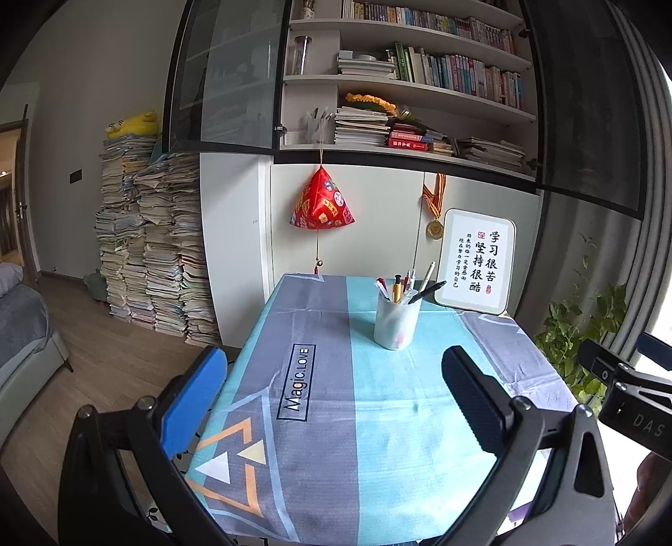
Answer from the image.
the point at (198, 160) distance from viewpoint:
81.5cm
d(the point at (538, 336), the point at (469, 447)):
56.3cm
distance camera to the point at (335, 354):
42.1cm
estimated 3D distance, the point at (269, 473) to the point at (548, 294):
112.2cm
